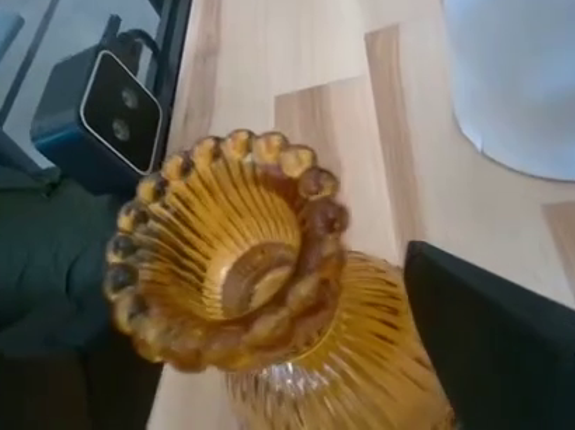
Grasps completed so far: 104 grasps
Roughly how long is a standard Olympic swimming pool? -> An Olympic swimming pool is 50 metres long.
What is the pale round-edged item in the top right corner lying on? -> It is on a light wooden surface.
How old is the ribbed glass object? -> Can't tell from the photo.
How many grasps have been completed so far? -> 104 grasps have been completed so far.
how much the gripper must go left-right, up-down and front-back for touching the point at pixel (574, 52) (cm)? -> 6.0 cm to the right, then 4.7 cm up, then 0.7 cm forward
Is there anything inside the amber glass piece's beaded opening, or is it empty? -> It looks empty.
